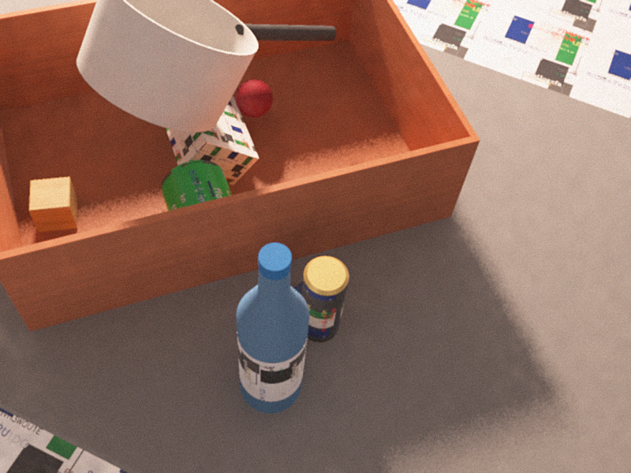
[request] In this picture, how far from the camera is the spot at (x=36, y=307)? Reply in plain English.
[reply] 89.4 cm from the camera.
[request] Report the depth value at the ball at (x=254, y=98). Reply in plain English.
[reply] The camera is 107.4 cm from the ball at (x=254, y=98).
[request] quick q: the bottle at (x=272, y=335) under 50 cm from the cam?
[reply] no
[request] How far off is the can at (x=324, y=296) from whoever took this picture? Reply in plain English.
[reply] Maybe 84.3 cm.
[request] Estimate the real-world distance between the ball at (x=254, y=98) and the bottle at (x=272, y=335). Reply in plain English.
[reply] Estimated: 46.1 cm.
